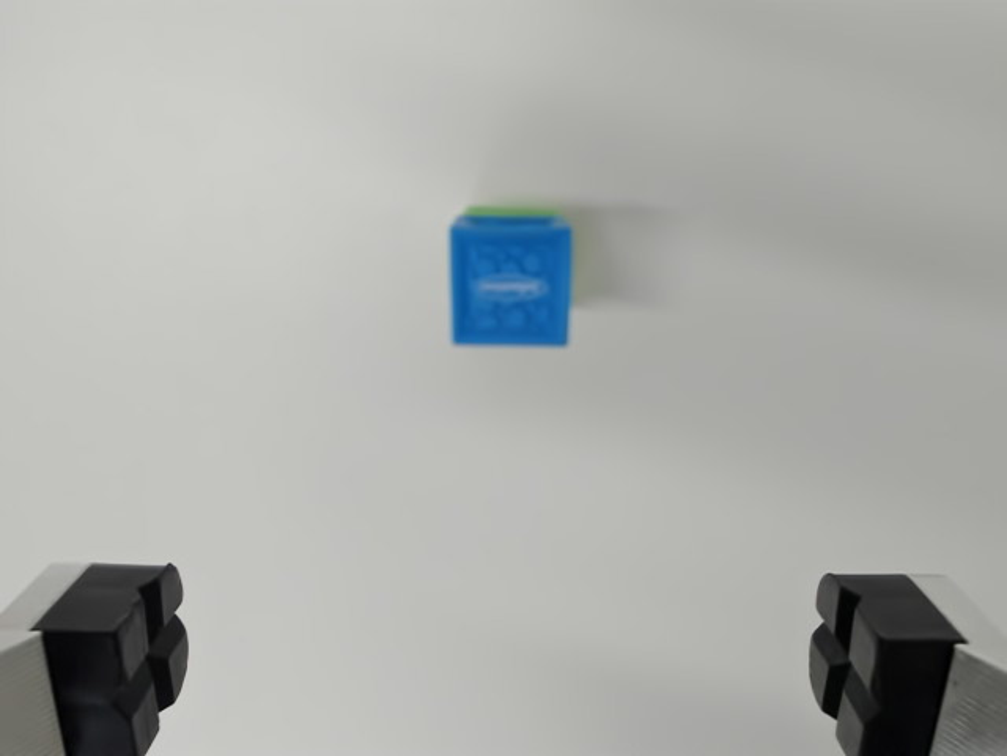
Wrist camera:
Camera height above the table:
457 millimeters.
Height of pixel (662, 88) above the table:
0 millimeters.
